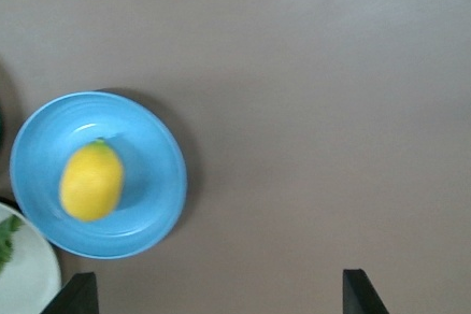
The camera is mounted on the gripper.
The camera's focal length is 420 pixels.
> How far back from the lens is the lemon?
[A] 876mm
[B] 431mm
[C] 212mm
B
> How far back from the lens is the blue plate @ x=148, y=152?
[A] 856mm
[B] 472mm
B
> For alignment with the blue plate, what lateral step should the arm take?
[A] 100mm to the left
[B] 100mm to the right
A
